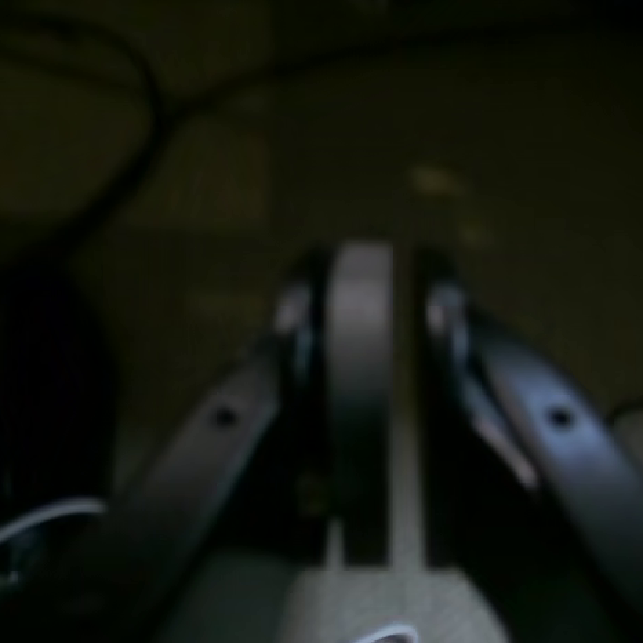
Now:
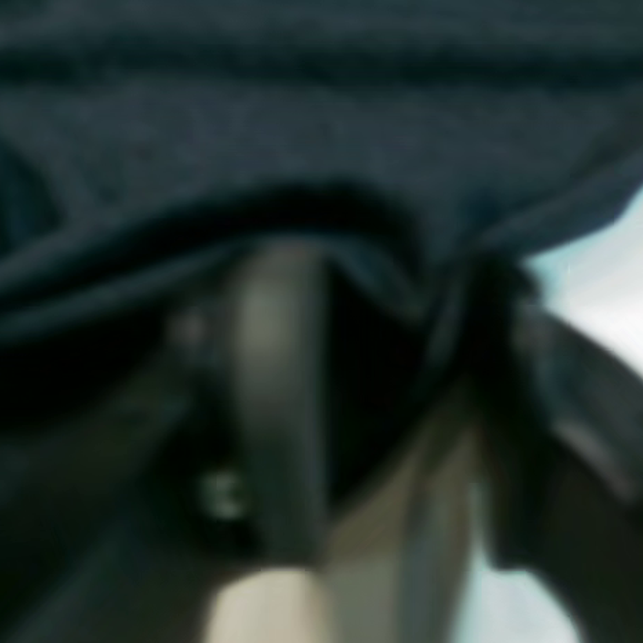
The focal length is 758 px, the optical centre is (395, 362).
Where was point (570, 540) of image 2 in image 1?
on the gripper
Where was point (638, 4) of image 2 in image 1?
out of view
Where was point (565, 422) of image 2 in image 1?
on the gripper
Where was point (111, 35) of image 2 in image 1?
out of view
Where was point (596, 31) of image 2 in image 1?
out of view
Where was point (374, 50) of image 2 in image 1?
out of view
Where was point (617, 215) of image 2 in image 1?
out of view
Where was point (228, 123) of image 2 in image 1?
out of view
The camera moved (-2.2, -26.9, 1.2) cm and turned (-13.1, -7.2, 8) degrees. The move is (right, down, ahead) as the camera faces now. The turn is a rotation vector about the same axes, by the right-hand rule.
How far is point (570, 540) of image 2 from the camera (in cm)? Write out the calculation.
Same point in image 1: it moves with the camera, so can't triangulate
Depth by eye ≈ 8.1 cm
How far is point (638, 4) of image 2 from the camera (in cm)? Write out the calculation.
Same point in image 1: out of view, so can't triangulate
Depth by eye ≈ 12.1 cm
